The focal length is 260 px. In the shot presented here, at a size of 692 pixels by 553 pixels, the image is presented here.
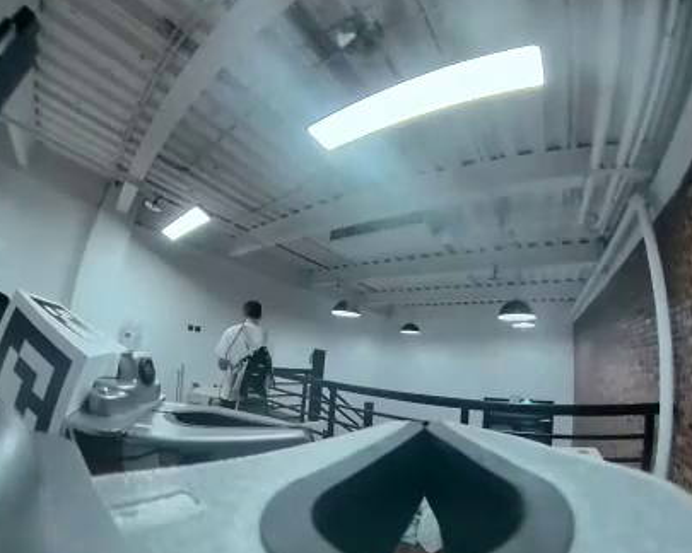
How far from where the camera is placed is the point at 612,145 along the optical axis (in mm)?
1193

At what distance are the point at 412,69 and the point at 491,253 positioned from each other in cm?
290.0

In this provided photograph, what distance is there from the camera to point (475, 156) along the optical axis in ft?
6.318

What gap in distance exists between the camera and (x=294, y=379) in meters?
2.971

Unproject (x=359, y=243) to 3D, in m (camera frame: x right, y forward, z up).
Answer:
(0.165, 3.321, 0.425)

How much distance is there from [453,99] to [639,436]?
7.777 ft

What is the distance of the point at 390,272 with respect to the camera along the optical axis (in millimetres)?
4481

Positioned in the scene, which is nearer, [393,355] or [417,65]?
[417,65]

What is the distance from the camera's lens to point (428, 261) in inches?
160.48

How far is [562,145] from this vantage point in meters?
1.470

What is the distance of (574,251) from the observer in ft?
8.610

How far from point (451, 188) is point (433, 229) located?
0.665 metres

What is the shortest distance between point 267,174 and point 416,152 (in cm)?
159.6

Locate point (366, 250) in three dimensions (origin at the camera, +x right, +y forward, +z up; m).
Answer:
(0.266, 3.491, 0.357)

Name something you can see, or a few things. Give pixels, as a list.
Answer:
- person [243, 350]

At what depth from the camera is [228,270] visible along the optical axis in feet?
15.050

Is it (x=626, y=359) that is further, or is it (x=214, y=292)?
(x=214, y=292)
